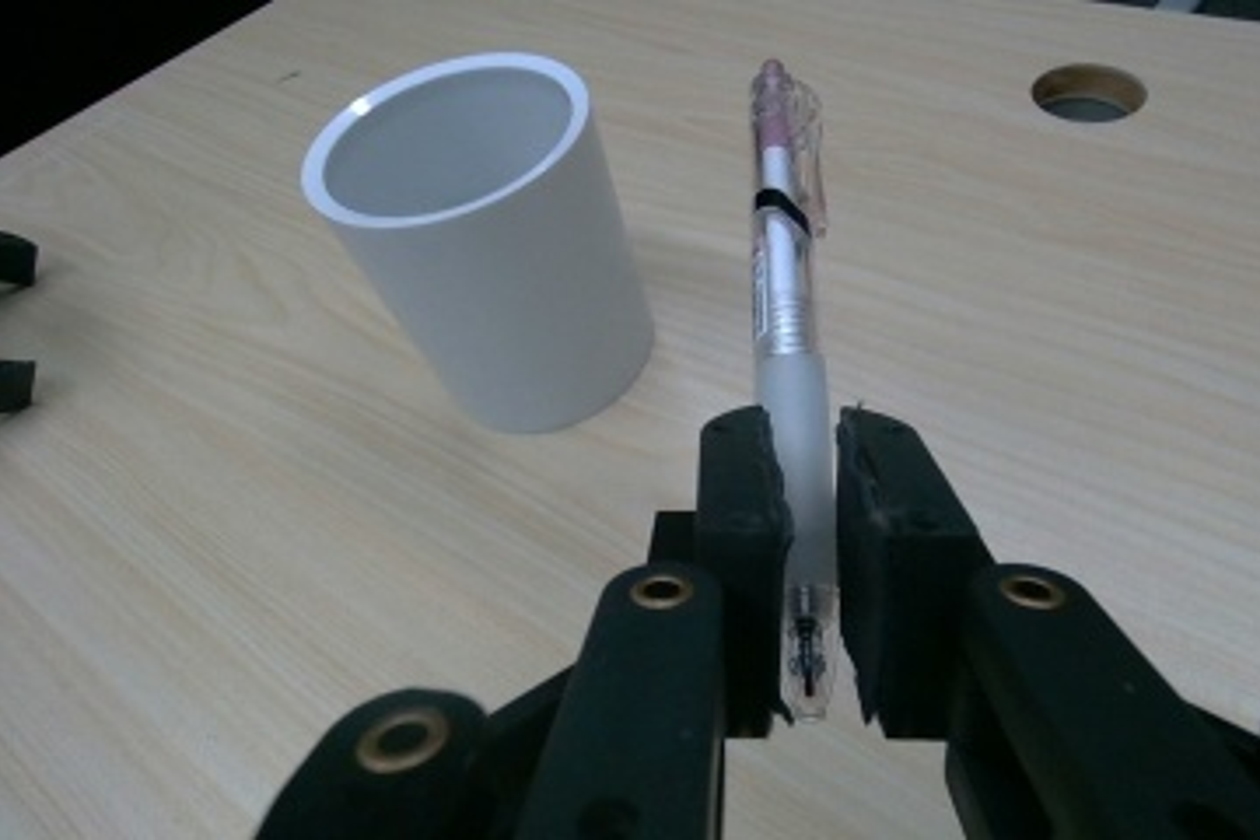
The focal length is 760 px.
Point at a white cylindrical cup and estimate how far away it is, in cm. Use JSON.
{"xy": [477, 239], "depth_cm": 20.2}
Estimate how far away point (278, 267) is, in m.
0.351
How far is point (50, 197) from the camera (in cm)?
41.8
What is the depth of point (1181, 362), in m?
0.253
